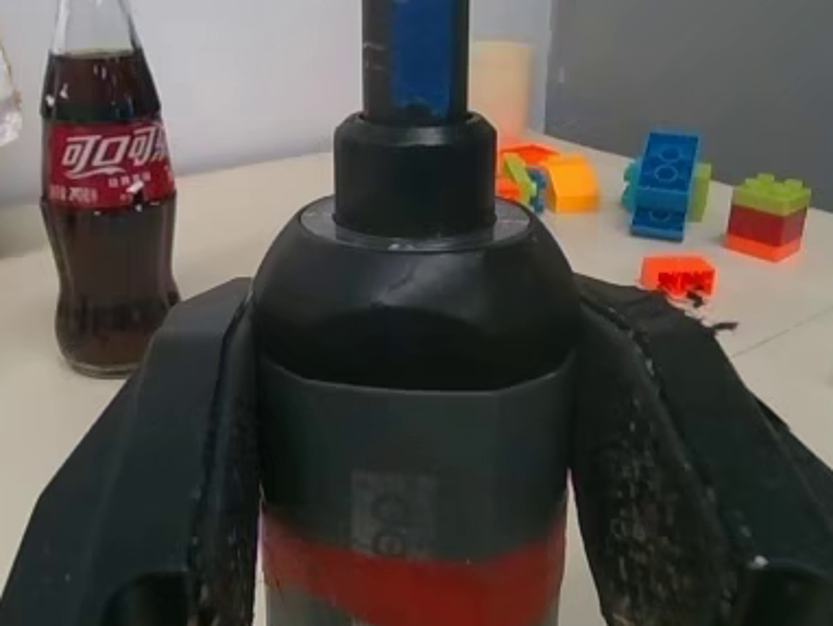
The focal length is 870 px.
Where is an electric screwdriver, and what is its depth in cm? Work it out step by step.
Pixel: (413, 419)
Edge pixels: (256, 354), (574, 354)
Size in the image = 574 - 256 = 318 px
Real size: about 3.1 cm
Depth = focal length * real size / size in the image = 870 * 3.1 / 318 = 8.5 cm
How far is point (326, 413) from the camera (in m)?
0.081
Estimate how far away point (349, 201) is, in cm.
8.4
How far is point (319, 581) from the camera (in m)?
0.088
